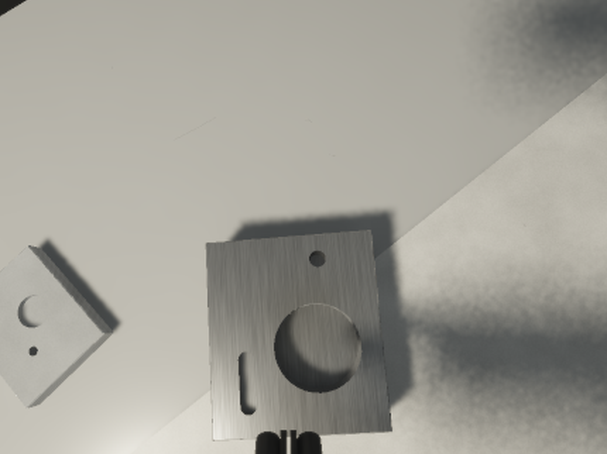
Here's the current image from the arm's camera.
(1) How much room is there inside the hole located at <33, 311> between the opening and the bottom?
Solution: Approx. 0.3 centimetres.
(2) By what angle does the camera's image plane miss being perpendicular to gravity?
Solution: Approx. 12 degrees.
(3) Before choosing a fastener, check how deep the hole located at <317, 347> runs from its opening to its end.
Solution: Approx. 1.5 centimetres.
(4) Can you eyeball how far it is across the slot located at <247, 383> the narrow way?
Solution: Approx. 0.7 centimetres.
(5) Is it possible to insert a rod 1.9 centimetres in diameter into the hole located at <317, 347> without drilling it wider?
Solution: Yes.
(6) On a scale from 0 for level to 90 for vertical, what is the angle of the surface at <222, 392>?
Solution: Approx. 0 degrees.
